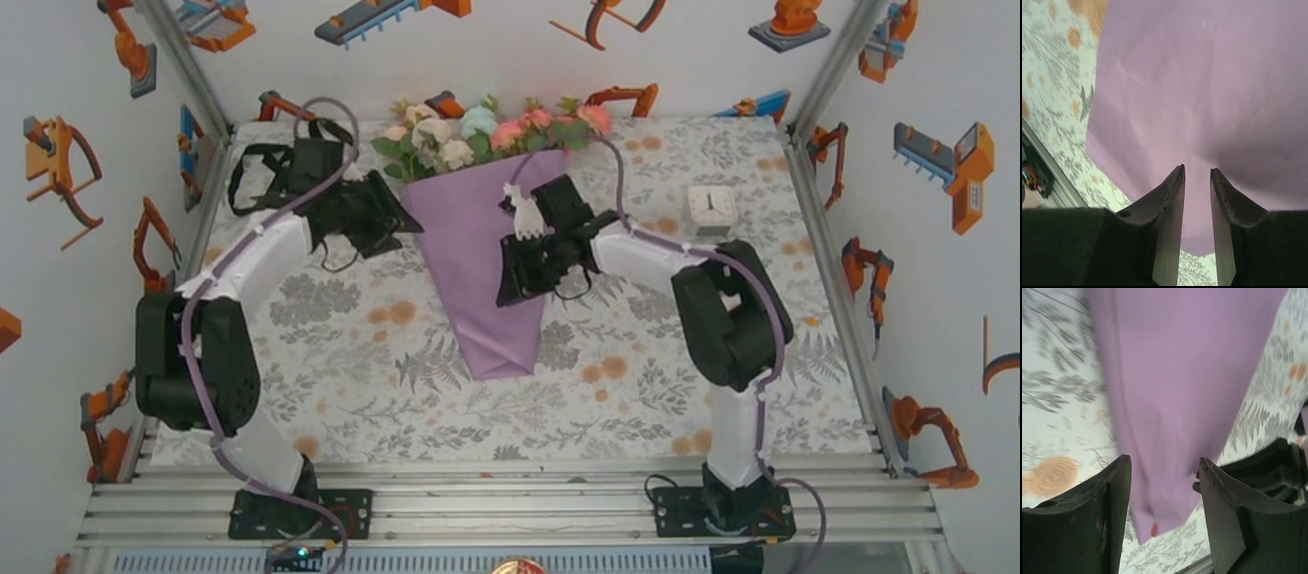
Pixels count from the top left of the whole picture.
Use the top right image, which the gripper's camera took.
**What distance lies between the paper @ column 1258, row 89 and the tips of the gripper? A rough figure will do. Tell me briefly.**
It's 7cm.

